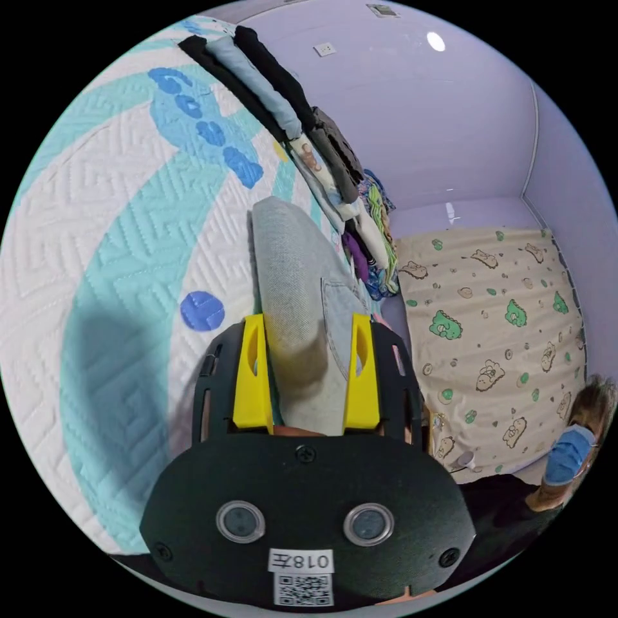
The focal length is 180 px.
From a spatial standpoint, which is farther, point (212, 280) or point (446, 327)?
point (446, 327)

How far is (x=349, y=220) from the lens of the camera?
0.719 m

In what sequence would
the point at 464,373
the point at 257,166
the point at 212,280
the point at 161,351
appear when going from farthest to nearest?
1. the point at 464,373
2. the point at 257,166
3. the point at 212,280
4. the point at 161,351

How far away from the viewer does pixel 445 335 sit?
1.268 meters

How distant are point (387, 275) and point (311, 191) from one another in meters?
0.992

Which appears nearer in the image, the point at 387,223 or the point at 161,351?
the point at 161,351

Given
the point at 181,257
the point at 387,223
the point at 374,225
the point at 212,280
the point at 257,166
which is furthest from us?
the point at 387,223

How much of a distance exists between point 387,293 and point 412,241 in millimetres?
653

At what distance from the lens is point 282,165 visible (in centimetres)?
34.1

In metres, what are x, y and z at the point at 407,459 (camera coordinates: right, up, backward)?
(0.032, -0.047, -0.042)

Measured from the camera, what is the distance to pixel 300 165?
1.375 feet

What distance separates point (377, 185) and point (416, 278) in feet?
3.293

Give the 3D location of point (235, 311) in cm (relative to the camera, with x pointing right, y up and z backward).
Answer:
(-7.3, 0.3, -16.7)

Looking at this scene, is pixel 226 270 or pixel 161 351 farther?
pixel 226 270

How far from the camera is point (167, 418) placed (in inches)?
3.27

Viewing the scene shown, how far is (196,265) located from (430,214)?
2.395 meters

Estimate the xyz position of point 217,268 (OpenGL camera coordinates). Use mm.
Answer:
(-88, 44, -155)

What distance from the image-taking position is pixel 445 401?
3.817ft

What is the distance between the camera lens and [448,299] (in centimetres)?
130.2

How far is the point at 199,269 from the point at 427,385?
5.557 ft

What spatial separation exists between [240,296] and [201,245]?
0.209 ft

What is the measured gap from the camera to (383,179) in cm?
149.8

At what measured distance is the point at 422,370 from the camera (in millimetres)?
1308
